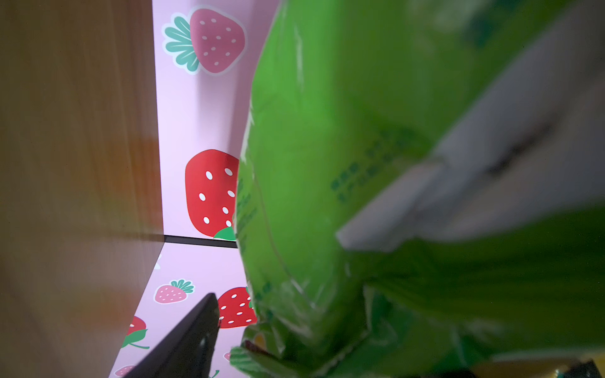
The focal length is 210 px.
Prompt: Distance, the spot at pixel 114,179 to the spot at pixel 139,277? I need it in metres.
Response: 0.11

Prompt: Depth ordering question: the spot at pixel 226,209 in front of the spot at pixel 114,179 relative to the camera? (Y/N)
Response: N

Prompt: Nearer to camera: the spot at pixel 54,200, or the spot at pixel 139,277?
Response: spot at pixel 54,200

